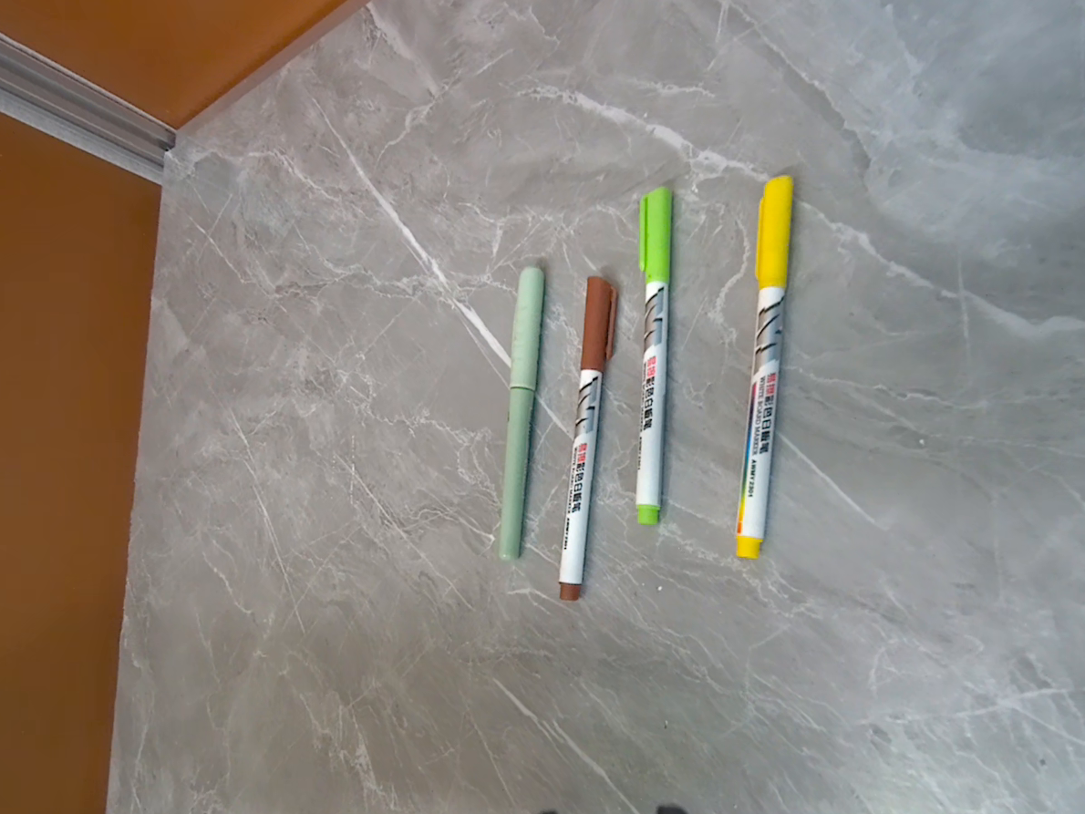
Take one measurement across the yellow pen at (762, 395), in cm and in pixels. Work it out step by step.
Physical size ≈ 14.1 cm
Opposite edges: (751, 558), (777, 178)
Size in pixels = √((777 - 751)² + (558 - 178)²) = 381 px
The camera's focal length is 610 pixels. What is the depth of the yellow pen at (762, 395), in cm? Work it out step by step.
Depth = focal length · physical size / size in pixels = 610 · 14.1 / 381 = 22.6 cm
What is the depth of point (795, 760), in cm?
23.0
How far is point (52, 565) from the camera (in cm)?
54.1
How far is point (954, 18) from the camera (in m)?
0.227
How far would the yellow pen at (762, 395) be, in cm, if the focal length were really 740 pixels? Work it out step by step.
Depth = focal length · physical size / size in pixels = 740 · 14.1 / 381 = 27.4 cm
